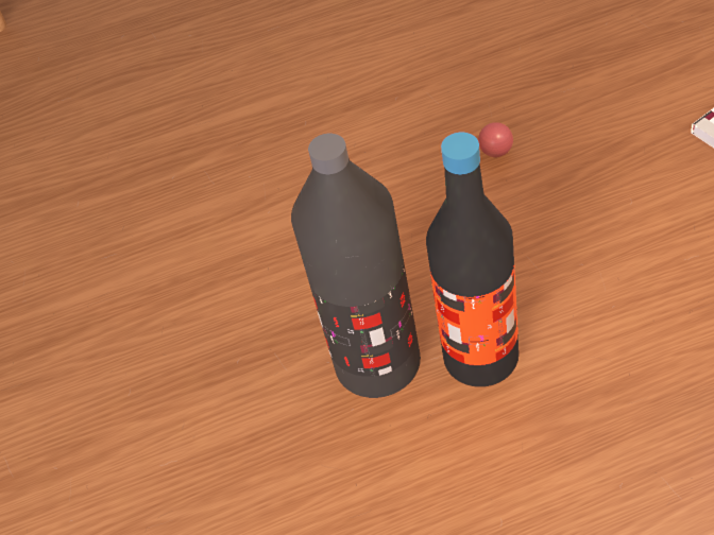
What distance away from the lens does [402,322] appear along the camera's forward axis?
1022mm

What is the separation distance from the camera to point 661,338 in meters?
1.087

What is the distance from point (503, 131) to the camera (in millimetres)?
1239

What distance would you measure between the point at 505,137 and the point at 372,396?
34.6cm

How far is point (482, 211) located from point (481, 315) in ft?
0.379

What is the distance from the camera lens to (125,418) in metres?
1.120

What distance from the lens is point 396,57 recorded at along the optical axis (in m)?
1.395

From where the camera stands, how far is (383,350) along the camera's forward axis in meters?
1.031

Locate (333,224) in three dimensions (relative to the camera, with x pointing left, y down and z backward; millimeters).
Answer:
(19, -35, -902)

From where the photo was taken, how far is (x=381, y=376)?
3.488 feet

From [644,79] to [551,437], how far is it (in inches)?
19.68

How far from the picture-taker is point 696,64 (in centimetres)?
131.4

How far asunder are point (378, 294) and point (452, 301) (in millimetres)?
67

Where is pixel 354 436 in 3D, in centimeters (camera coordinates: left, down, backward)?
(0.3, 16.4, -106.9)

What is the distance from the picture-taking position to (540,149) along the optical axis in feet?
4.151

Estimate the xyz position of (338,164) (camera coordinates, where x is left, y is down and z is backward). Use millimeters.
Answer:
(15, -82, -874)
